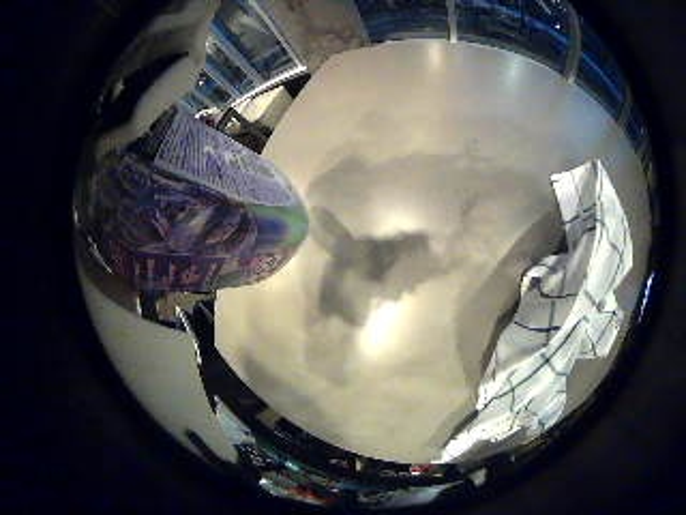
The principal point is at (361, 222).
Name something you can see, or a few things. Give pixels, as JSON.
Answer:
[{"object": "cloth", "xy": [562, 312]}, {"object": "spray bottle", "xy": [198, 219]}]

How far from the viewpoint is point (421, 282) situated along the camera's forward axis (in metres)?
0.156

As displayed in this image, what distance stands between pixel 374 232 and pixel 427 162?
0.370ft

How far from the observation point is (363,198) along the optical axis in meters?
0.207

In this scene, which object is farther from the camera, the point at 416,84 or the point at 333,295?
the point at 416,84

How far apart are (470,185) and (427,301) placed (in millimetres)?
139

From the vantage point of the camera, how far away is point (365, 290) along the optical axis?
171 mm

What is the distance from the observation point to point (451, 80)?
223mm

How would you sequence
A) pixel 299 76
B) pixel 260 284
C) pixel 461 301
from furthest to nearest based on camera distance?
pixel 299 76, pixel 260 284, pixel 461 301

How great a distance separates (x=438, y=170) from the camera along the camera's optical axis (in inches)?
7.35

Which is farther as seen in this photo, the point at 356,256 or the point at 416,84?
the point at 416,84

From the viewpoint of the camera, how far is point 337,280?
0.604 ft

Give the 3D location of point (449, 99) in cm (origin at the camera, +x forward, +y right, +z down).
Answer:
(21.1, 13.9, -19.0)

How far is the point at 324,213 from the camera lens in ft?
0.714

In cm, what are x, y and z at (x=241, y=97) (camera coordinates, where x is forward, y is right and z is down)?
(193.8, -217.8, -205.6)

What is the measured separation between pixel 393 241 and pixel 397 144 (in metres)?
0.134

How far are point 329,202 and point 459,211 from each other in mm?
166

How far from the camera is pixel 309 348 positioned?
165mm
